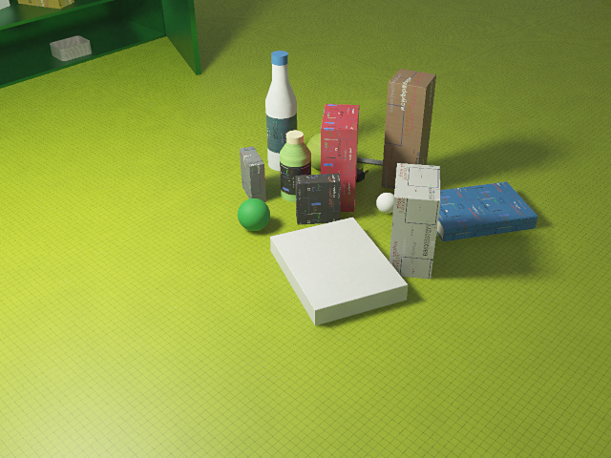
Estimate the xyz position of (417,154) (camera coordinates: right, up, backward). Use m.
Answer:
(0.203, 0.135, -1.223)

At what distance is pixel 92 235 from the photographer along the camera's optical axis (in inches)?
46.23

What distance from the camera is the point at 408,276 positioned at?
1.073 m

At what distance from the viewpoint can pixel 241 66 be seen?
5.896ft

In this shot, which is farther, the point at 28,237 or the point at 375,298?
the point at 28,237

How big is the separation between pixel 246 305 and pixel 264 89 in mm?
800

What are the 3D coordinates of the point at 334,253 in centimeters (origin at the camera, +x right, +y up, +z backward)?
(4.6, -3.9, -107.5)

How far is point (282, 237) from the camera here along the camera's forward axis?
1112 millimetres

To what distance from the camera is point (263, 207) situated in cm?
115.4

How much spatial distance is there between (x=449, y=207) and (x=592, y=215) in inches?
10.35

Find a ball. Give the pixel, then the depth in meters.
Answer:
(386,202), 1.197 meters

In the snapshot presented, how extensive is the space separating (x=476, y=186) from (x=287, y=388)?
1.871ft

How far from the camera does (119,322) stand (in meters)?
0.995

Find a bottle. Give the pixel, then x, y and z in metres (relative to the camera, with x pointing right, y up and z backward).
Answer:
[279,109], at (-0.049, 0.225, -1.270)

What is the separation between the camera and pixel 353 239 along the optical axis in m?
1.104

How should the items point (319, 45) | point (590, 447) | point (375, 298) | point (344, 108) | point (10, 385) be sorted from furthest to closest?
point (319, 45)
point (344, 108)
point (375, 298)
point (10, 385)
point (590, 447)

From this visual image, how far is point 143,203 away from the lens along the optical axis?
4.117 ft

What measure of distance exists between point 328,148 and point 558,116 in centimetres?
66.6

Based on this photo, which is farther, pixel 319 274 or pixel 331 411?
pixel 319 274
